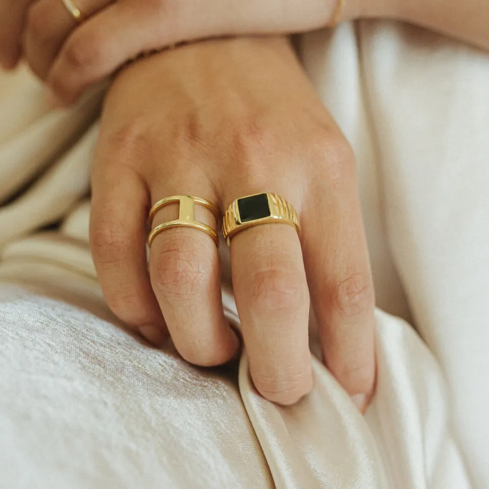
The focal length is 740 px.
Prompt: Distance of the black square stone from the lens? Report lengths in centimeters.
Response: 20.6

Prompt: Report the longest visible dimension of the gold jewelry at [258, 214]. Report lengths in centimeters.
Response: 2.0

